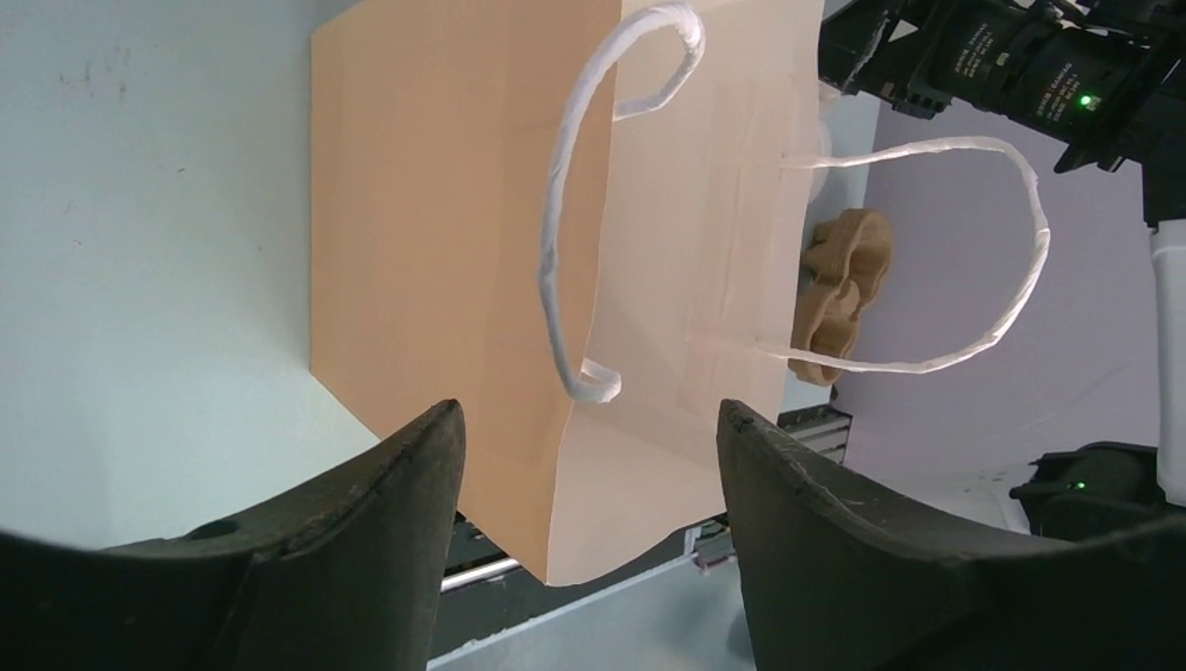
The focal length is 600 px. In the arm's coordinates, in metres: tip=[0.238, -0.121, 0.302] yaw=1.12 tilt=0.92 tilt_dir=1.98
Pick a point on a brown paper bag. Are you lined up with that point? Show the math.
Brown paper bag: at (442, 73)
Going straight down, the gripper lands at: (281, 283)
Gap right in the image: about 0.027 m
Gap up in the image: about 0.098 m
Image right, in the arm's axes = (cos(yaw), sin(yaw)) = (cos(1.12), sin(1.12)) = (0.436, 0.900)
Image up, in the arm's axes = (-sin(yaw), cos(yaw)) = (-0.900, 0.436)
Move = gap right * image right + gap up * image up = 0.027 * (0.436, 0.900) + 0.098 * (-0.900, 0.436) = (-0.076, 0.067) m
Target = tip + move = (0.238, -0.121) + (-0.076, 0.067) = (0.162, -0.054) m
Distance to move = sqrt((-0.076)^2 + 0.067^2) = 0.101 m
Lined up (within 0.02 m)? 0.101 >= 0.02, so no
